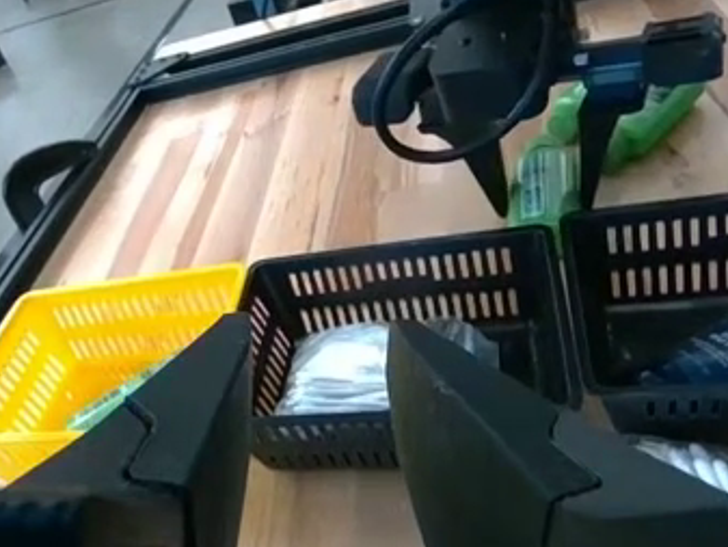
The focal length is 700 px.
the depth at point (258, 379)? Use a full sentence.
The camera is separated from point (258, 379) by 0.345 m.
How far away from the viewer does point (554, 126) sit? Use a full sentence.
The camera sees point (554, 126) at a depth of 0.489 m.
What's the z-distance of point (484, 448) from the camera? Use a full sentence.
The camera is separated from point (484, 448) by 0.076 m.
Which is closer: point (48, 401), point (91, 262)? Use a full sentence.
Of point (48, 401) and point (91, 262), the lower depth value goes to point (48, 401).
